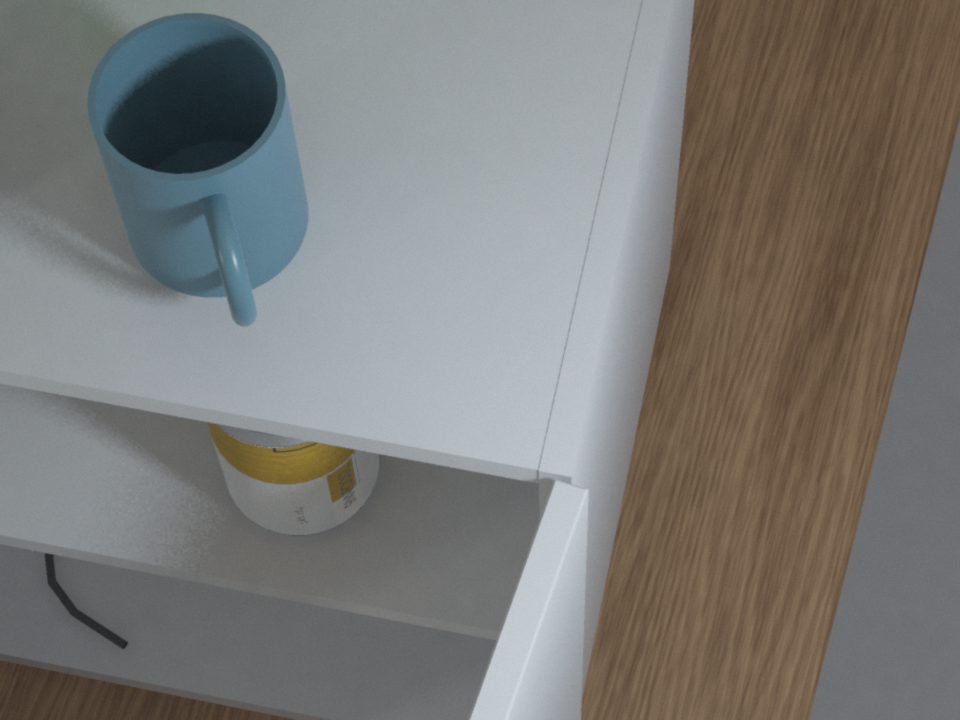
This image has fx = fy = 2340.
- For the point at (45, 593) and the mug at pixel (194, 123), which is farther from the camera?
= point at (45, 593)
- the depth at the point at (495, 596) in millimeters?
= 1088
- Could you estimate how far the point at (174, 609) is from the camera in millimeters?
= 1297
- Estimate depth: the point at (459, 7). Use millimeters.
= 1001
